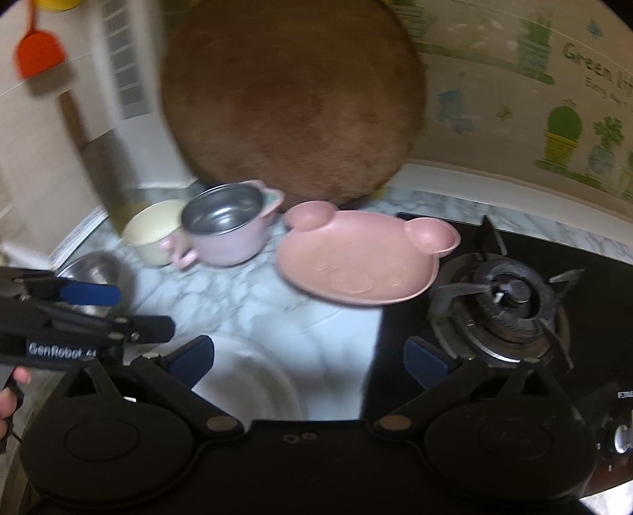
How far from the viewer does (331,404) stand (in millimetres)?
257

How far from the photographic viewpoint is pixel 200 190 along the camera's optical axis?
51.5 centimetres

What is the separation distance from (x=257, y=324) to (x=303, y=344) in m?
0.060

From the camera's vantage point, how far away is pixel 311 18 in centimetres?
24.7

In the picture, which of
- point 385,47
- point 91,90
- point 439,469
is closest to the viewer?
point 439,469

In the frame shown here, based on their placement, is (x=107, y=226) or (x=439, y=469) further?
(x=107, y=226)

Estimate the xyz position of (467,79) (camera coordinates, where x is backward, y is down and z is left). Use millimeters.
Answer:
(-349, -302, -248)

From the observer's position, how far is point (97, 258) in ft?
1.191

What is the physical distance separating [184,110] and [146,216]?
0.600 feet

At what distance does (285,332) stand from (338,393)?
0.094 m

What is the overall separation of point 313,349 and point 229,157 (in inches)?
12.18

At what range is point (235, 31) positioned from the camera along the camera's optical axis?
27.0 cm

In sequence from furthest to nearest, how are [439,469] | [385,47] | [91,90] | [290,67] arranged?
[91,90] > [290,67] > [385,47] > [439,469]

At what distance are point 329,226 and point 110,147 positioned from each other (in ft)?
1.379

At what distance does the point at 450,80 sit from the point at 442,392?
0.483 metres

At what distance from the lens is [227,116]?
0.367 metres

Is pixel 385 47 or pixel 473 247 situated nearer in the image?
pixel 385 47

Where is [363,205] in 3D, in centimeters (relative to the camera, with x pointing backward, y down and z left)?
(-48.7, -10.9, -8.8)

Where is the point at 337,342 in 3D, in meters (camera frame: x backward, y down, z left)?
(-0.307, 0.078, -0.028)

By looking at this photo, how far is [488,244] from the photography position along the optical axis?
1.105 ft

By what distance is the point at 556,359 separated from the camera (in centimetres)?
20.1

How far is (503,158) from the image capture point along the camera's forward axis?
41.5 centimetres

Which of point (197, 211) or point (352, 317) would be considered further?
point (197, 211)
